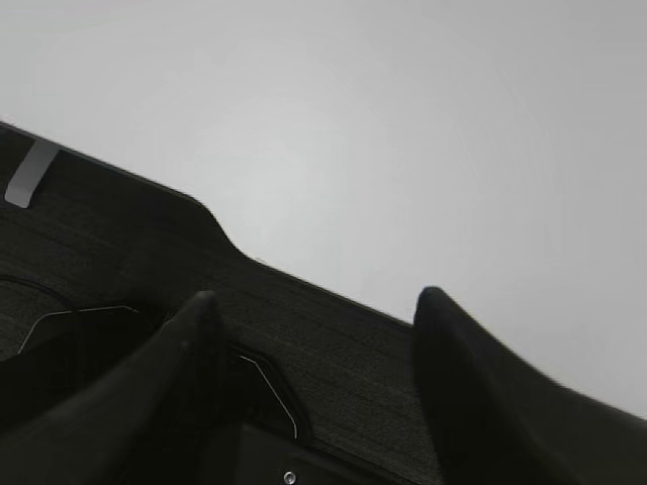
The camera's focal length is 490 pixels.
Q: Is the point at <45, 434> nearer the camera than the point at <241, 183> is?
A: yes
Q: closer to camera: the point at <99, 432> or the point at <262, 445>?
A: Closer: the point at <99, 432>
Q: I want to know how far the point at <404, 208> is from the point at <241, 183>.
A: Looks like 0.112 meters.
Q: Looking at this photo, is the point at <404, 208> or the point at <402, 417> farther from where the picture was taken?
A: That's the point at <402, 417>.
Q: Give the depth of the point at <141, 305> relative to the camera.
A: Roughly 0.970 meters.
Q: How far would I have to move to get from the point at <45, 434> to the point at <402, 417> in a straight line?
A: My estimate is 0.959 meters.
